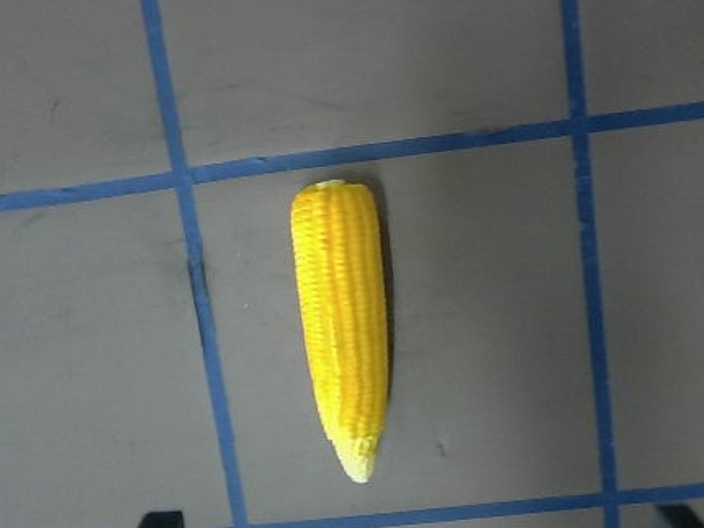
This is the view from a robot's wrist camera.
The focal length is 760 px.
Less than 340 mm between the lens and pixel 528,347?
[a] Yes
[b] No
b
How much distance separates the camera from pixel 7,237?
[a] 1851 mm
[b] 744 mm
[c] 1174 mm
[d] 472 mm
d
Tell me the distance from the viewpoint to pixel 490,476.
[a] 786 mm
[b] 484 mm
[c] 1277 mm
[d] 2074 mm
b
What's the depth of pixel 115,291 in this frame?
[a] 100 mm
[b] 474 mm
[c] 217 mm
b
